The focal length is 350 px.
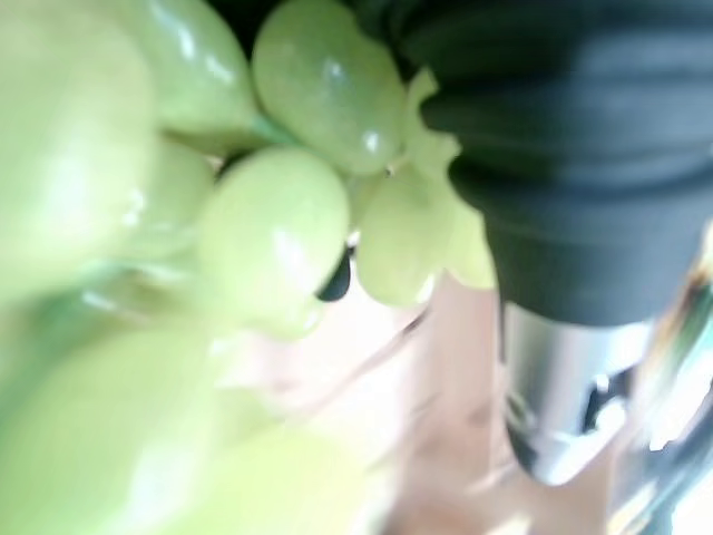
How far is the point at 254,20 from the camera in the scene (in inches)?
3.04

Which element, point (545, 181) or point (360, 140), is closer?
point (545, 181)

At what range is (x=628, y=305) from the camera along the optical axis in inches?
2.40

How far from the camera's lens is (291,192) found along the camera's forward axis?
0.227ft

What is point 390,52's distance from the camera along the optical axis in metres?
0.071

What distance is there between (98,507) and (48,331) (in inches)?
1.36

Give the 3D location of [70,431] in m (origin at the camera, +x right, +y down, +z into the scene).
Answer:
(-0.055, 0.027, 0.065)

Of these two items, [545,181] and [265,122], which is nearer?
[545,181]

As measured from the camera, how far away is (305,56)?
2.63 inches

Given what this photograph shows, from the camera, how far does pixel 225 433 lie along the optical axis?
92 mm

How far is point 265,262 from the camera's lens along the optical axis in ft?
0.229

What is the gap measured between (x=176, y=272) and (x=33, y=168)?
0.092ft

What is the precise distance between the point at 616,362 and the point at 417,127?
0.208 ft

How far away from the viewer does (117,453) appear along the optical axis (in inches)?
2.63

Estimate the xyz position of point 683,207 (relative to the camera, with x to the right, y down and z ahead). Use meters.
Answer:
(0.047, -0.012, 0.052)

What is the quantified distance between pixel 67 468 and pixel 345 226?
7.1 centimetres

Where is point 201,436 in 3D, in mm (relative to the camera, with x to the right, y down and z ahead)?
(-37, 34, 80)

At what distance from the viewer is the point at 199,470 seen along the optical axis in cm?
8.2

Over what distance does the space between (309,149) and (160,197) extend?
0.030 m
